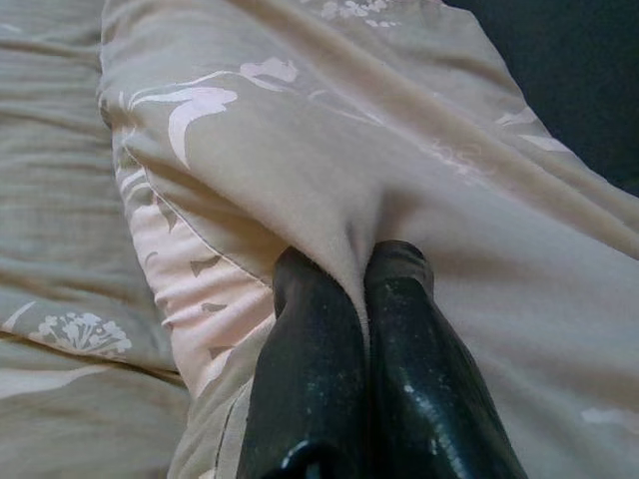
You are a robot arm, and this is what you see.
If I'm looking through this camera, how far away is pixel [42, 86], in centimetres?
32.6 centimetres, roughly.
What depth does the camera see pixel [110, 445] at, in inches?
I'd say 8.8 inches.
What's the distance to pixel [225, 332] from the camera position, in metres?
0.127 metres or so.
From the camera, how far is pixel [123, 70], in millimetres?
It's about 235 millimetres away.
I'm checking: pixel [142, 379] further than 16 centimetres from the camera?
Yes
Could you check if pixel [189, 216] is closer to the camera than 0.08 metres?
No
